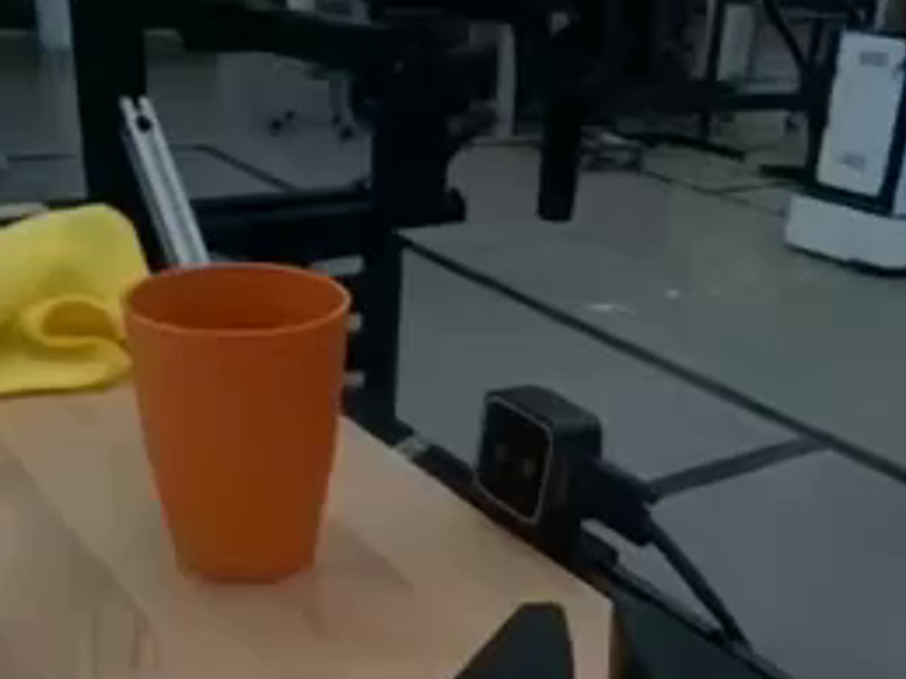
Of the two sideways gaps around the red-orange cup, is the gap to the left border the smaller one?
Answer: yes
Which side edge, left or right, would the red-orange cup leave the frame through if it took the longest horizontal path out?
Answer: right
